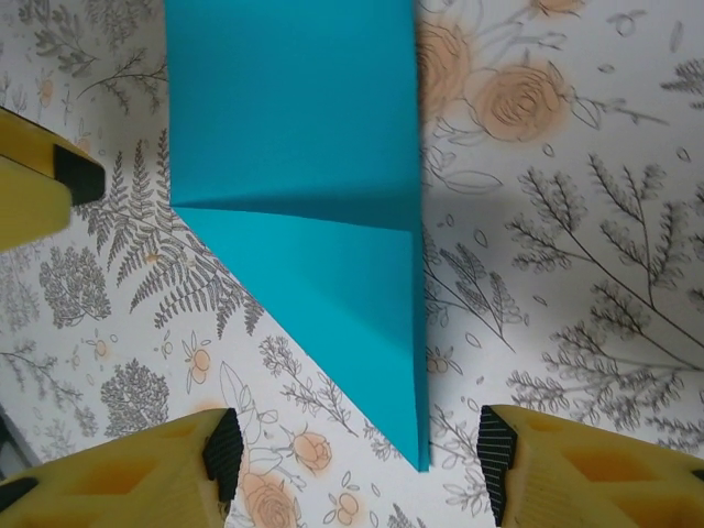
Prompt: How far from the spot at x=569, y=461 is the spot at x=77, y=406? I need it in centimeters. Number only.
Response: 28.7

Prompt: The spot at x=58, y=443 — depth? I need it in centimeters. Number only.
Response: 27.0

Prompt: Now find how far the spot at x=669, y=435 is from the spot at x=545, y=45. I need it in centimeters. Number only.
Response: 13.2

